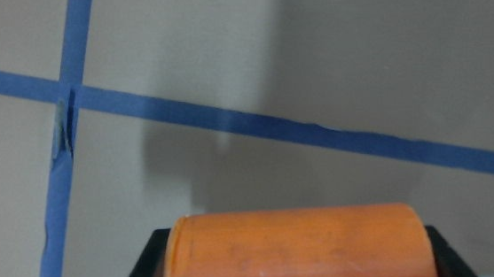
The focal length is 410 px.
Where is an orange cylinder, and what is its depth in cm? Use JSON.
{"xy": [300, 255], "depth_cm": 11.3}
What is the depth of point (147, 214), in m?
0.182
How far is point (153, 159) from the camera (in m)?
0.179
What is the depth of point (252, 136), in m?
0.176
